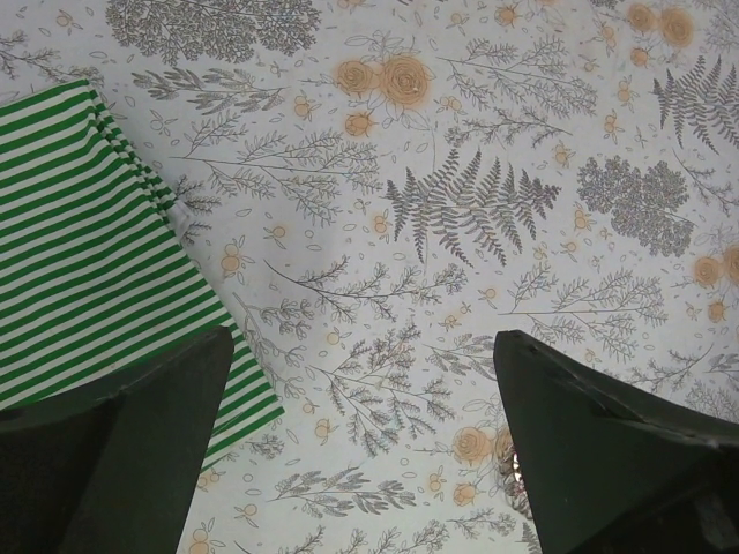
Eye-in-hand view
sensor-to-point at [504, 81] distance (cm) = 38.7
real distance the point at [521, 72] to the point at [504, 81] (cm) = 2.0
camera depth of the point at [521, 72] (cm) = 39.1
the point at [234, 196] depth estimate (cm) = 33.1
closest between the point at [718, 514] and the point at [661, 413] = point at [718, 514]
camera depth of the point at [36, 263] (cm) = 28.9
viewer distance to the point at [65, 435] (cm) = 6.9
real distance the point at [234, 196] to the point at [661, 413] (cm) = 30.7
